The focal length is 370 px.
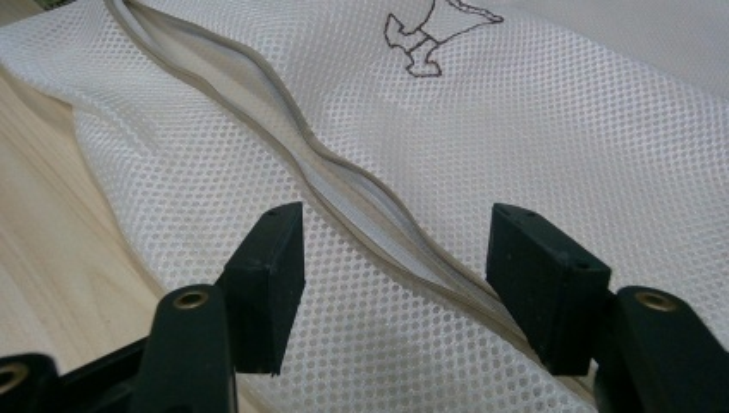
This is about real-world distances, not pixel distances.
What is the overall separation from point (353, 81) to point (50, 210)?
0.514 ft

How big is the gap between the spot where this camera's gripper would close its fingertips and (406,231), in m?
0.051

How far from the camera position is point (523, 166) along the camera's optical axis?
0.187 m

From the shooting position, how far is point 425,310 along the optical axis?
0.144m

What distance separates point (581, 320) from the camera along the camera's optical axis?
7.3 centimetres

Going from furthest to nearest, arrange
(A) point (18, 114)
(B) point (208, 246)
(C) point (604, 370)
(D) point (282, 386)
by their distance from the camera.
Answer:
(A) point (18, 114), (B) point (208, 246), (D) point (282, 386), (C) point (604, 370)

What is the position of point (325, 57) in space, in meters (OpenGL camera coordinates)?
(-0.020, 0.080, -0.200)

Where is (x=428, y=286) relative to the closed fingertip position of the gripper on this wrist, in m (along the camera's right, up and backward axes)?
(0.017, -0.023, -0.036)

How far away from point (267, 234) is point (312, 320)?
0.070m

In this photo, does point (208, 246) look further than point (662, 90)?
No

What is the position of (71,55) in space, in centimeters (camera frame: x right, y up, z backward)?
(-16.8, 8.7, -21.3)

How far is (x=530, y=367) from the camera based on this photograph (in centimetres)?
13.0

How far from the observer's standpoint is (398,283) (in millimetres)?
150

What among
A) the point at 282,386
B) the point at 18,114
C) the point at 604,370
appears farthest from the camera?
the point at 18,114

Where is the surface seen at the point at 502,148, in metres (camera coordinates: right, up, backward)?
(0.072, 0.030, -0.192)

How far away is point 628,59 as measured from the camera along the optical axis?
21.2cm

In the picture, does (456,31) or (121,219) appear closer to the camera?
(121,219)

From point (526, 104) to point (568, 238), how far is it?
149 millimetres

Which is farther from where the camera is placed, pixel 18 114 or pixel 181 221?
pixel 18 114

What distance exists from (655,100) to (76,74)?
1.031 ft

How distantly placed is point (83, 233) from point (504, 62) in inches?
9.18

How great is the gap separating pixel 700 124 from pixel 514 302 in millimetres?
187

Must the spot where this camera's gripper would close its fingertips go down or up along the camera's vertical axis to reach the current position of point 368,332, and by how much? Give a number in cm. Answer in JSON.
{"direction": "down", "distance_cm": 3.9}

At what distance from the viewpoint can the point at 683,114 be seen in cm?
19.7

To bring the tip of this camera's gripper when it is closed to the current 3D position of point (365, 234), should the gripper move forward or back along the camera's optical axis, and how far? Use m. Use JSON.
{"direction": "forward", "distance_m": 0.048}

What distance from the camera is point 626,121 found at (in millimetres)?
199

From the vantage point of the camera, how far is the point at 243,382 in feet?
0.423
